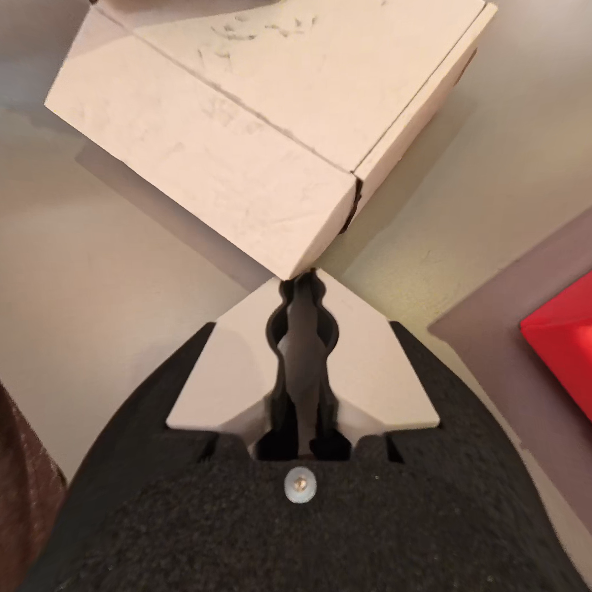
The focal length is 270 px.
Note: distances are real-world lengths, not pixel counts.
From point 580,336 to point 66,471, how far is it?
245 millimetres

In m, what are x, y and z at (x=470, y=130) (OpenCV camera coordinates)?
(0.111, -0.104, 0.168)

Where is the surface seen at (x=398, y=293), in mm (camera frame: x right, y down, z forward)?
(60, -1, 154)

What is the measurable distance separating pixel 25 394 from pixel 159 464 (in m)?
0.158

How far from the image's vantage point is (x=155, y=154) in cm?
12.8

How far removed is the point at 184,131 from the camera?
12.5cm

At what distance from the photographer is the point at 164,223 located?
0.169m

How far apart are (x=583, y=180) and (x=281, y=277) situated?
19.5 cm

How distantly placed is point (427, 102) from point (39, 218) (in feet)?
0.740

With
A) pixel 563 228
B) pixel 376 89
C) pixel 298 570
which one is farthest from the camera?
pixel 563 228

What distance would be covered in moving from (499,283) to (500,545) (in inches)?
5.78

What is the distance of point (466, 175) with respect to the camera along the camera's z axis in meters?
0.163

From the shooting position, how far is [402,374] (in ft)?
0.244

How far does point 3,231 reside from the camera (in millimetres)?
173

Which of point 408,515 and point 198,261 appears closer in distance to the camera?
point 408,515

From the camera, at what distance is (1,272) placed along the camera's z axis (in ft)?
0.554

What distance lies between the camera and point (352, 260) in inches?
6.25

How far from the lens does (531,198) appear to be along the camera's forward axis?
0.519ft

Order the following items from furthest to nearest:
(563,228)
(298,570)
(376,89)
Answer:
1. (563,228)
2. (376,89)
3. (298,570)

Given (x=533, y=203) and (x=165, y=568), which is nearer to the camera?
(x=165, y=568)

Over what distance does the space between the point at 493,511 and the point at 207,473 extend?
2.09 inches

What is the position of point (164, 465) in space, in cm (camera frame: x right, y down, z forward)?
(-2.7, 3.5, 5.7)

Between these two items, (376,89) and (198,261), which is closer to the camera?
(376,89)
